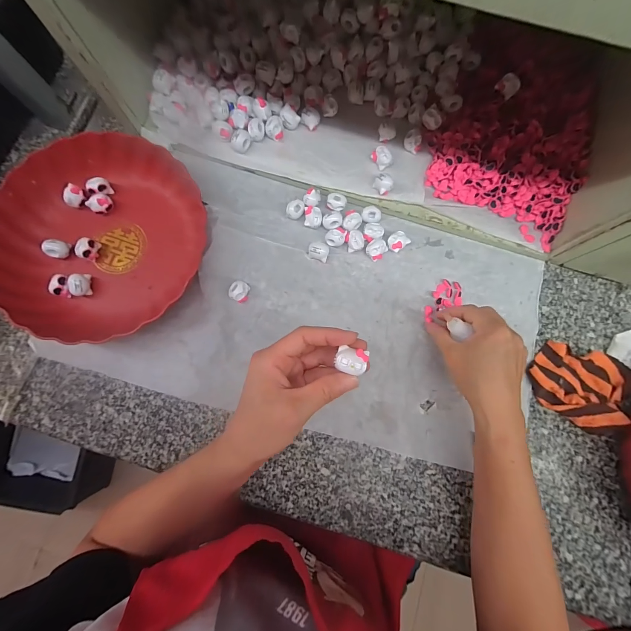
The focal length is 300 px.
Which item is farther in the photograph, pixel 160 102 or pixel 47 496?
pixel 47 496

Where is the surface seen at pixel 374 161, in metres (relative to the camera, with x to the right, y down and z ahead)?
(0.076, -0.197, 0.380)

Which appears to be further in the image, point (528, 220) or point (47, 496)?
point (47, 496)

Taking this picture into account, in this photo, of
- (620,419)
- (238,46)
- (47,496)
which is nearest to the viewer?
(620,419)

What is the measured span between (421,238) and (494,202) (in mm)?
94

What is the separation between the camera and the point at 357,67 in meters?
0.39

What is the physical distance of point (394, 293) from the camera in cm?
37.2

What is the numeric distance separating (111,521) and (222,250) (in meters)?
0.30

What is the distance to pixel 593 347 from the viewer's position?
0.37 metres

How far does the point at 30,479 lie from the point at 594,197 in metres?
1.61

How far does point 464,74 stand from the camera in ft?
1.30

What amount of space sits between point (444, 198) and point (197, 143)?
326 mm

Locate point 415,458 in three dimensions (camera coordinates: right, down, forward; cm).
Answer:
(11.5, 16.4, 34.1)

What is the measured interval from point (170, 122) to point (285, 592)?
0.51 m

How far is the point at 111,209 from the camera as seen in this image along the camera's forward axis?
0.38m

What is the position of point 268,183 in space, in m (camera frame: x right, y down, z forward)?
(-0.063, -0.177, 0.398)

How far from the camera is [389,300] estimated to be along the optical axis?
14.58 inches

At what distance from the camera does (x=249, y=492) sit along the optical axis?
33.2cm

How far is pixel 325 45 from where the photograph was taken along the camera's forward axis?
1.242 feet

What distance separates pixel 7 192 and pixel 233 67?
31.0 centimetres

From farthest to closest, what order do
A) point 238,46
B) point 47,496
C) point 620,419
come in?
point 47,496
point 238,46
point 620,419

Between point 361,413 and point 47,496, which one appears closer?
point 361,413

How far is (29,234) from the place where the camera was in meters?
0.36
